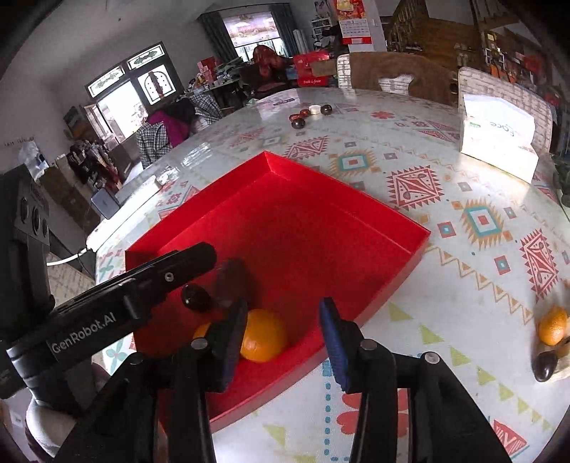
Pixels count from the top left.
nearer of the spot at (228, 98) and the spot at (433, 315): the spot at (433, 315)
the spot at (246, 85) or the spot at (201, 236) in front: the spot at (201, 236)
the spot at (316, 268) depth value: 177 mm
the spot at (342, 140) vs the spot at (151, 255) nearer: the spot at (151, 255)
